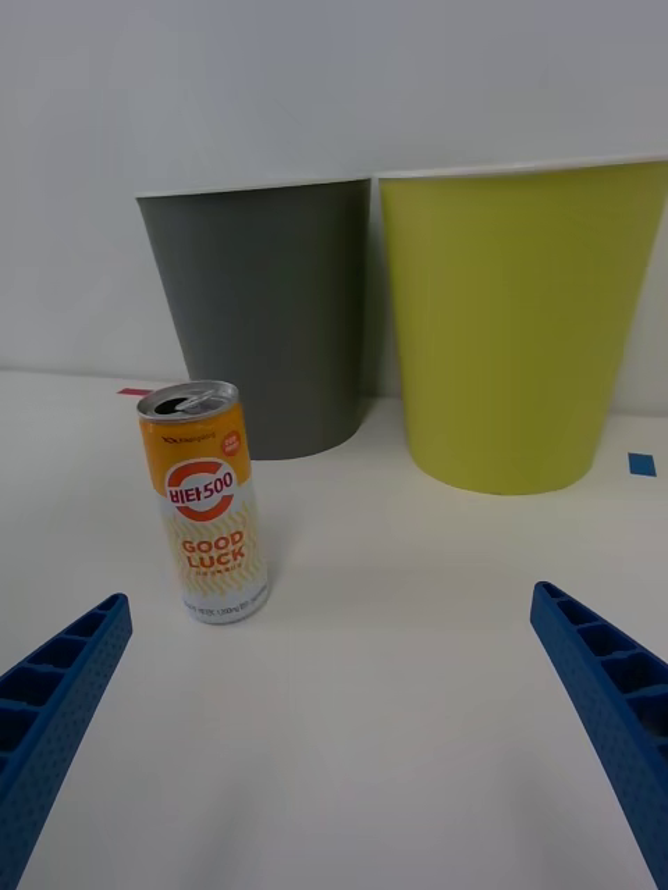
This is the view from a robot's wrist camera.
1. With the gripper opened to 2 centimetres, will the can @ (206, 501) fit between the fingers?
nope
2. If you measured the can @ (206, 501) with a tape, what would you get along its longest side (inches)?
5.5 inches.
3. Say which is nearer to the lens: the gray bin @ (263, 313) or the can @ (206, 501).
The can.
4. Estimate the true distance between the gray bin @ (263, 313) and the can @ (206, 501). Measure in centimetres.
Straight line: 20.0 centimetres.
